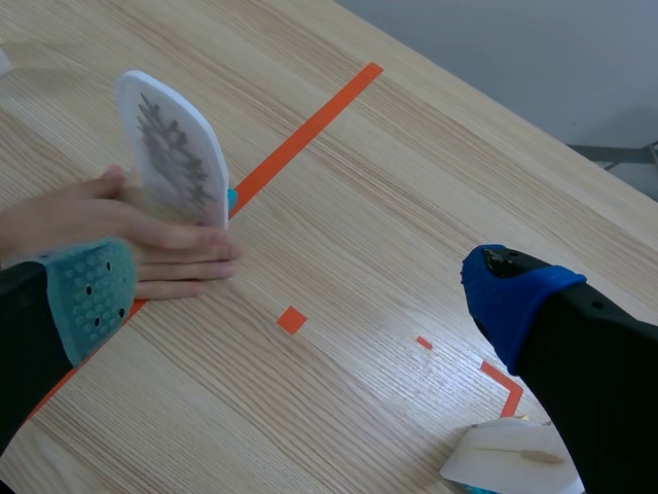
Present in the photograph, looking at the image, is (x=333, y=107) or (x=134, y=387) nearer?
(x=134, y=387)

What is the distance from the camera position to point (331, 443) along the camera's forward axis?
0.32m

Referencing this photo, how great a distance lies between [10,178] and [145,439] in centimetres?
26.3

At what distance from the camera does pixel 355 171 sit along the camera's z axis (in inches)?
17.03

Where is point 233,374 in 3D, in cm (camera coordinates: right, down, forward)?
(-8.2, 10.4, 32.4)

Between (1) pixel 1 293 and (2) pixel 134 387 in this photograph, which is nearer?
(1) pixel 1 293

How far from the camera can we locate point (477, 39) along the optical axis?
3.470ft

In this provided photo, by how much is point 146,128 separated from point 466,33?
1.01 m

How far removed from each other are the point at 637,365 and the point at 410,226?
356mm

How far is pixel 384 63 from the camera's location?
0.51 m

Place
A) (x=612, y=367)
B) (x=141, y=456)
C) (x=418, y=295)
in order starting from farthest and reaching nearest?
(x=418, y=295) → (x=141, y=456) → (x=612, y=367)

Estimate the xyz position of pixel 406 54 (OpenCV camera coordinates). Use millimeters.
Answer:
(94, -254, 531)

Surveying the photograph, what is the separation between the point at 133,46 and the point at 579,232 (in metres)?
0.55

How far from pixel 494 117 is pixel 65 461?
0.55m

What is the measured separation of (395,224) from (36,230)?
0.999 ft

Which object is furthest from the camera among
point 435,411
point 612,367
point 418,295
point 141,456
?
point 418,295

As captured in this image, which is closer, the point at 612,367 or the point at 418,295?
the point at 612,367

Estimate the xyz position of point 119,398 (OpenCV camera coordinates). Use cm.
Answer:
(-16.3, 11.6, 30.1)

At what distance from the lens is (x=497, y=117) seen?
51.1 centimetres

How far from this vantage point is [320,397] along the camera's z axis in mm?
329

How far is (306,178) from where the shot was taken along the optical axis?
0.42m

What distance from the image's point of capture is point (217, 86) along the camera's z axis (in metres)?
0.45

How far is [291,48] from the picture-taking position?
49.4 cm
